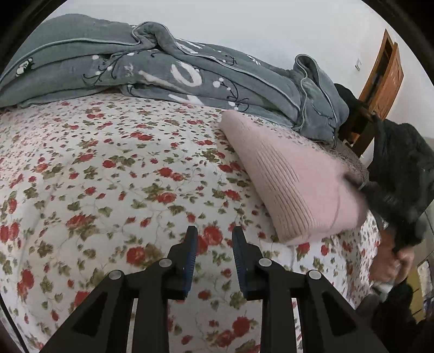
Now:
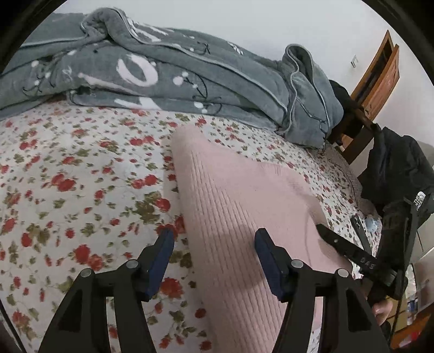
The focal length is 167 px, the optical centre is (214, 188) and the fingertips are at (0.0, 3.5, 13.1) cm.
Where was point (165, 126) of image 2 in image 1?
[209, 115]
